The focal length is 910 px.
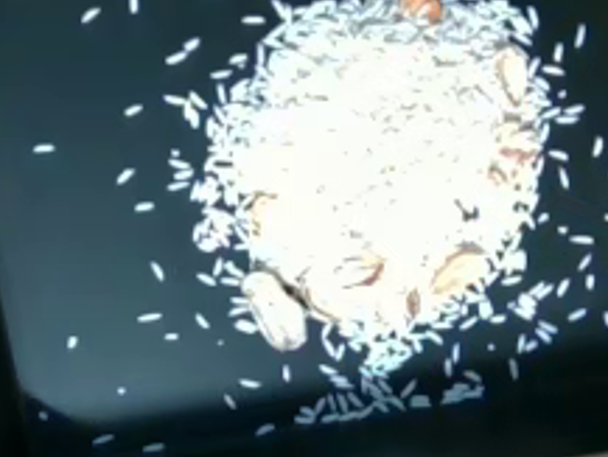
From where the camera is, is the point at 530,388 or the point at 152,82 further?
the point at 530,388

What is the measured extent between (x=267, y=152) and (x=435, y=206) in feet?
0.182

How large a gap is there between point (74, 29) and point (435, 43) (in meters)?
0.112

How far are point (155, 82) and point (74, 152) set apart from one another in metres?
0.034

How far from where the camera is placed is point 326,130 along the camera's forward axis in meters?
0.289

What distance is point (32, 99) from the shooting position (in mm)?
281

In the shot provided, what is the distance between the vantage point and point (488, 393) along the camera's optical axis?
30.4 centimetres

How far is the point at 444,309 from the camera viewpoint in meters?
0.299

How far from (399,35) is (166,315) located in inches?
4.47

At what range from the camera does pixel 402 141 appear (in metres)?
0.291

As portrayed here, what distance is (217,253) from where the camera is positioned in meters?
0.291

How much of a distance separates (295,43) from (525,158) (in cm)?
8.0

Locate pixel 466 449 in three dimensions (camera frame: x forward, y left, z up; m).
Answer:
(0.289, -0.050, -0.070)

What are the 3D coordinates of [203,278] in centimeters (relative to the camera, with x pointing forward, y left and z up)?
(29.1, 3.3, -1.6)

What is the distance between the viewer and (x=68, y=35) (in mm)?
281

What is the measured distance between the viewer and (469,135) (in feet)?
0.963

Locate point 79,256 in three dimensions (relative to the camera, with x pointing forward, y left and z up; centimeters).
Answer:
(28.7, 7.2, -0.9)

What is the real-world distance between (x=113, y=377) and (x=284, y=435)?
0.196 feet

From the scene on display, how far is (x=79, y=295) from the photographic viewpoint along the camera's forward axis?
0.945 feet
